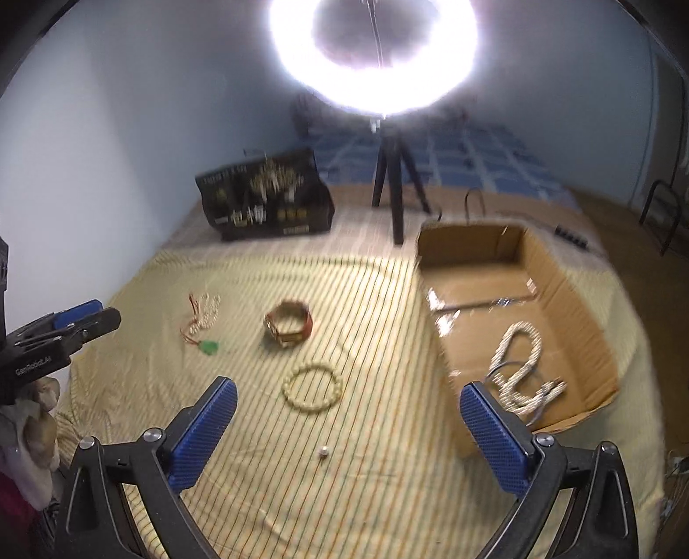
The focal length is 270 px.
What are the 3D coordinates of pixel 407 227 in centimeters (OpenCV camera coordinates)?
(10.9, -9.0, 45.2)

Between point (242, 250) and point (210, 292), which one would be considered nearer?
point (210, 292)

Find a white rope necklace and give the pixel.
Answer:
(519, 369)

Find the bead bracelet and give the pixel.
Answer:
(313, 388)

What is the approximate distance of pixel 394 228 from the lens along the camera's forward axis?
423 millimetres

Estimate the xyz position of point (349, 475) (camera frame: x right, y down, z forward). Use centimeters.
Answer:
(0.5, 17.1, 19.2)

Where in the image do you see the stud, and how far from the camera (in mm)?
(322, 453), 207 mm

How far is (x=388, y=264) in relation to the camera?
0.38 meters

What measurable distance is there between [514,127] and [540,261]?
147.9cm

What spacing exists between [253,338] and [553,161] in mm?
1895

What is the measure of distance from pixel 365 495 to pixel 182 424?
0.19 m

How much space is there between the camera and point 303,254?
1.408 ft

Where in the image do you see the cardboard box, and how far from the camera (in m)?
(471, 235), 0.330 m

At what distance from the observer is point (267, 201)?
44.5 centimetres

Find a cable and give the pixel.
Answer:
(475, 202)

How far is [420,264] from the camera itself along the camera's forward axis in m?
0.35

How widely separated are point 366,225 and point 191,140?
562mm

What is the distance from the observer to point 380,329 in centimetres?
30.4

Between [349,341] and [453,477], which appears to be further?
[349,341]

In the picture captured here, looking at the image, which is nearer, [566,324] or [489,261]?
[566,324]

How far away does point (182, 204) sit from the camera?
615mm

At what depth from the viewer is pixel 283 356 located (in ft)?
0.97
